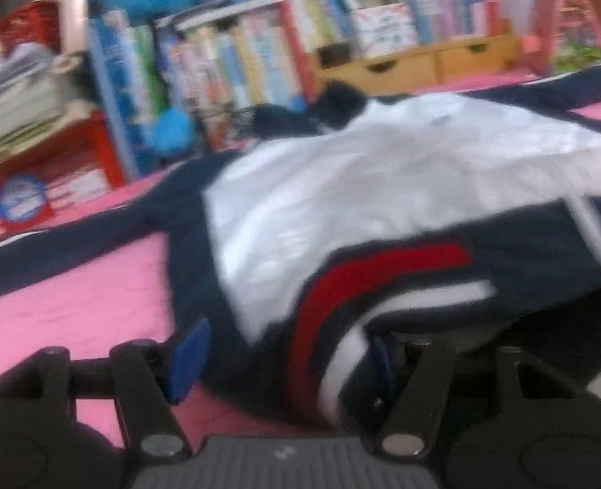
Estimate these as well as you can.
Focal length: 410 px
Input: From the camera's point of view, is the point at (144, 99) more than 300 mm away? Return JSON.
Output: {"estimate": true}
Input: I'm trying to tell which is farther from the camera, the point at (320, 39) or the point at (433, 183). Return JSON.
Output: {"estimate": "point at (320, 39)"}
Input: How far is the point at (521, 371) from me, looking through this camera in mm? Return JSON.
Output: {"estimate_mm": 84}
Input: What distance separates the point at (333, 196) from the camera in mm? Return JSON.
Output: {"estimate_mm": 340}
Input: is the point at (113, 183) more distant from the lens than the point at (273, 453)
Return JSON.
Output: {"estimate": true}
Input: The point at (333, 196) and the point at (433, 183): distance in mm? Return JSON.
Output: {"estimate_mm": 84}
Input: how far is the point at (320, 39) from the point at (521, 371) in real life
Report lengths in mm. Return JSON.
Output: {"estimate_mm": 749}
